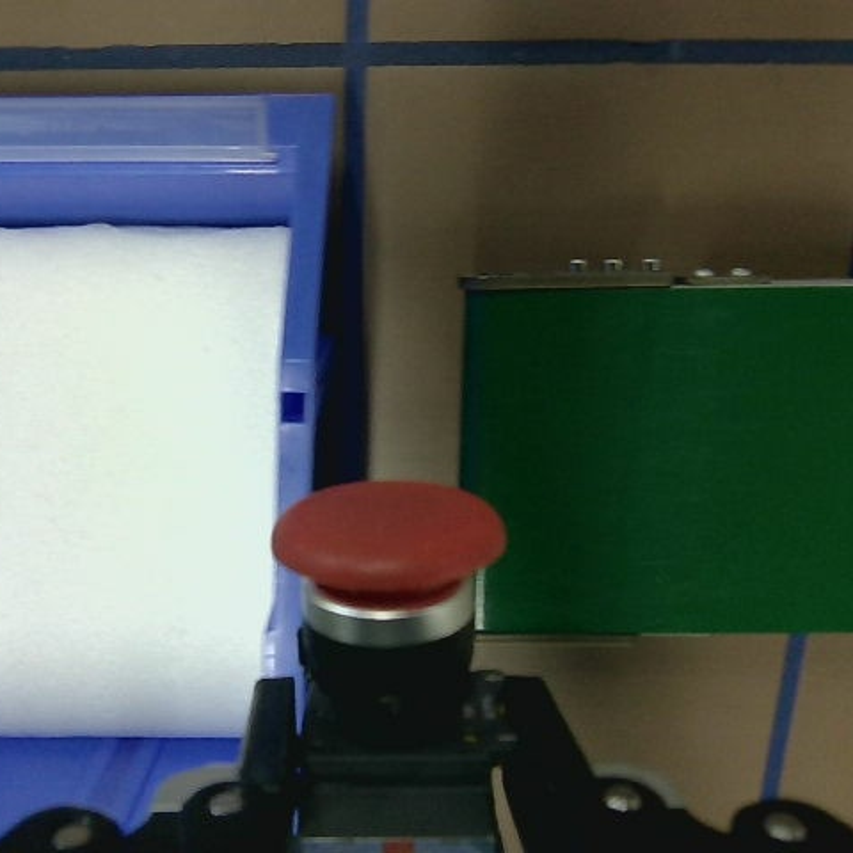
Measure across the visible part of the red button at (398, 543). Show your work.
True span ≈ 4.1 cm
Endpoints: (272, 543), (505, 543)
Apparent span = 505 - 272 = 233 px
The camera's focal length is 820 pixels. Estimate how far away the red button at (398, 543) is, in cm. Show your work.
Depth = focal length * true span / apparent span = 820 * 4.1 / 233 = 14.4 cm
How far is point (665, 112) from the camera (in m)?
0.375
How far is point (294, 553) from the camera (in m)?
0.140
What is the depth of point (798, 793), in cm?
46.2
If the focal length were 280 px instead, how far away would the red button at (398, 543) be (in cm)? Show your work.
Depth = focal length * true span / apparent span = 280 * 4.1 / 233 = 4.9 cm
